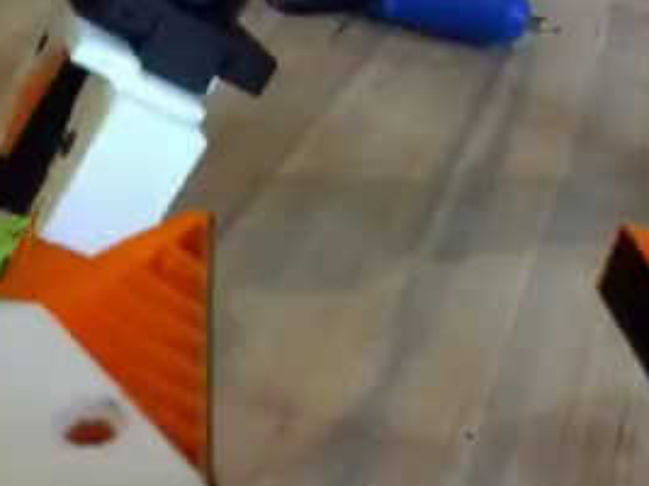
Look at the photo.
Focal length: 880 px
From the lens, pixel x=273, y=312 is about 42.1 centimetres away.
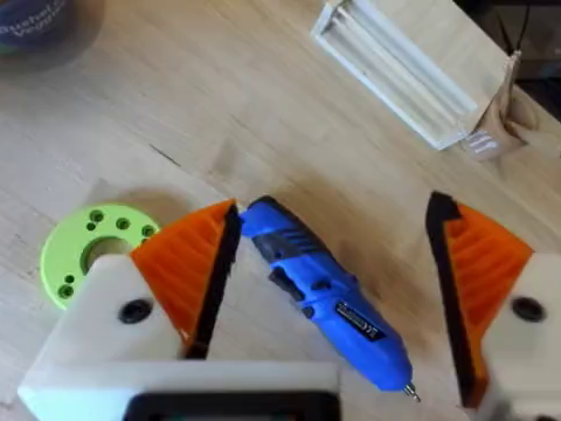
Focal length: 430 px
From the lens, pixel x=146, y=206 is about 37.6 centimetres away.
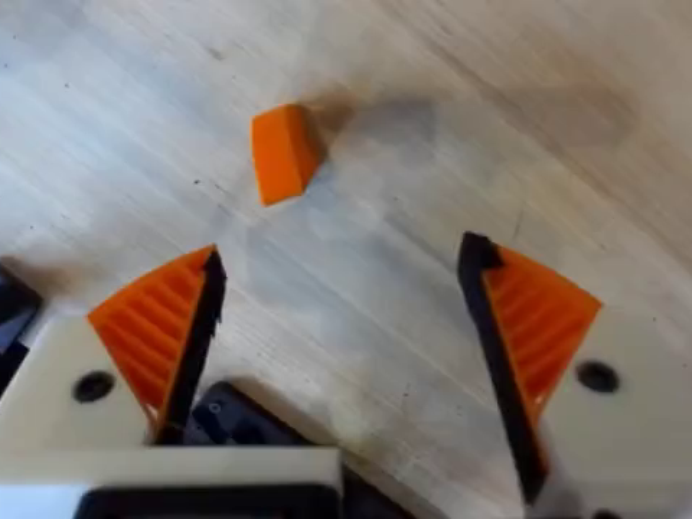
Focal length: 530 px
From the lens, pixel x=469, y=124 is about 31.3 centimetres away.
